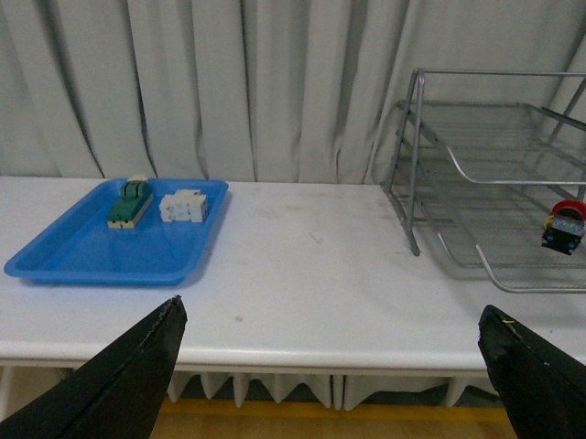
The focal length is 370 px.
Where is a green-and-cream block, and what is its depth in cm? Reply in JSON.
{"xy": [128, 202], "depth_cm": 66.0}
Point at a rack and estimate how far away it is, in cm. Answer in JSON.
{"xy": [459, 165], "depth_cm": 46.0}
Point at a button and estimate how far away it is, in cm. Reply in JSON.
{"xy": [562, 227], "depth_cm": 42.7}
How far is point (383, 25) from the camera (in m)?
0.596
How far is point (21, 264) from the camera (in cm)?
50.6
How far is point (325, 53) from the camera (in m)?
0.628
